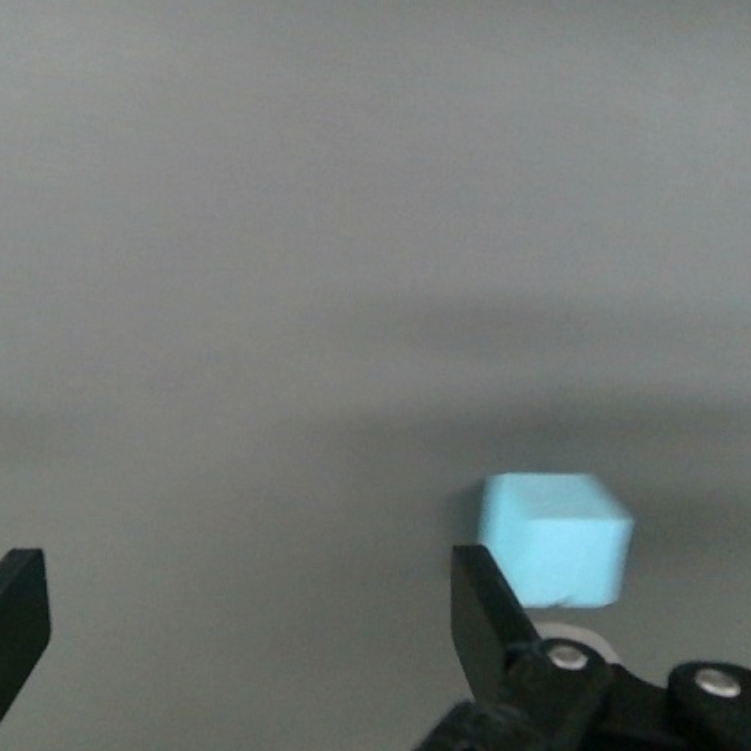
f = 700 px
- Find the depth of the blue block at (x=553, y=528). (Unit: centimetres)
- approximately 40.4 centimeters
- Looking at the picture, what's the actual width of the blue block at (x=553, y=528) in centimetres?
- approximately 9.2 centimeters
